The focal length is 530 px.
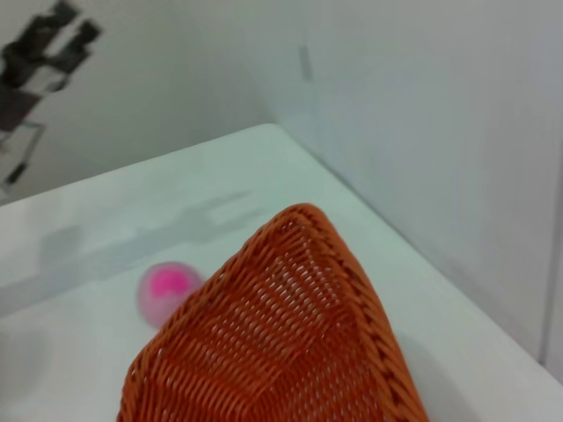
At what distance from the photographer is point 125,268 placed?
624mm

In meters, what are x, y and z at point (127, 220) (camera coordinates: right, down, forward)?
(-0.212, 0.011, 0.710)

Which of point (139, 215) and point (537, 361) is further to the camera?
point (139, 215)

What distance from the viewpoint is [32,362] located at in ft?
1.698

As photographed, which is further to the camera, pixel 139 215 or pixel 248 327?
pixel 139 215

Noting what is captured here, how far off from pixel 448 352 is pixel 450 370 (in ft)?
0.059

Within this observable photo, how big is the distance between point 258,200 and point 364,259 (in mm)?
184

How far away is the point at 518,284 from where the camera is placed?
41.4cm

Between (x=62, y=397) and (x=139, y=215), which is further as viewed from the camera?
(x=139, y=215)

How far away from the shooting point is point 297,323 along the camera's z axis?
1.438 ft

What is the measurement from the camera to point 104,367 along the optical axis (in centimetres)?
49.8

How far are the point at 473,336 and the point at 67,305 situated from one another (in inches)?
16.48

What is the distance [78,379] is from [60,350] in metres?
0.051

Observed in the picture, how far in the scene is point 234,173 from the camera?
2.496ft

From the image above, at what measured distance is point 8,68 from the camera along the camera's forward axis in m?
0.511

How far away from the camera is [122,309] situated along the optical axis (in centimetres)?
56.2

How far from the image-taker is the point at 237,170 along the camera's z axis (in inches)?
30.17

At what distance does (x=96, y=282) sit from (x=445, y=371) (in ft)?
1.278

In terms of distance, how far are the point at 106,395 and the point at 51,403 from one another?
0.048 meters

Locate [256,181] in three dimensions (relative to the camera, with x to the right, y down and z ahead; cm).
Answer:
(-4.3, -4.2, 73.1)

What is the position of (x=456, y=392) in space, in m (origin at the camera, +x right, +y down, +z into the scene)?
(0.133, 0.142, 0.422)
